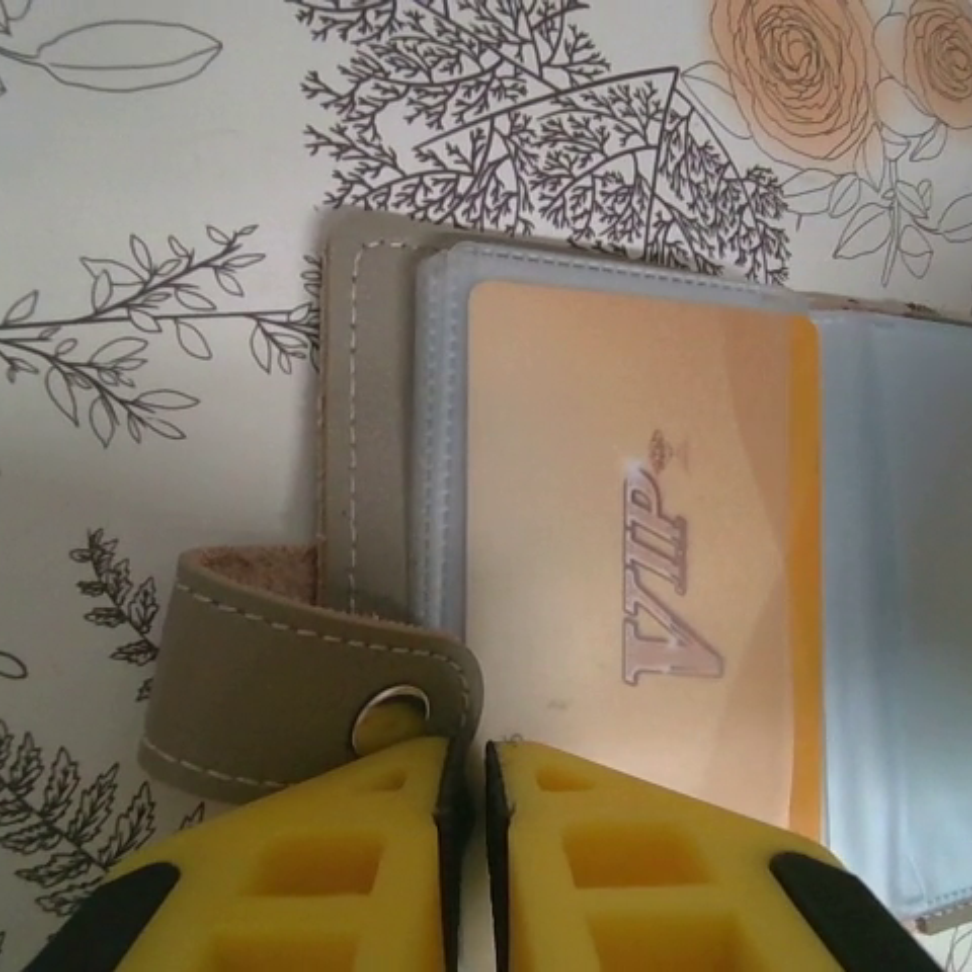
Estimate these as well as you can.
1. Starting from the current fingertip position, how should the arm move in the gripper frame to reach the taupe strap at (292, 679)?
1.9 centimeters left, 1.9 centimeters up and 0.5 centimeters back in the hand's frame.
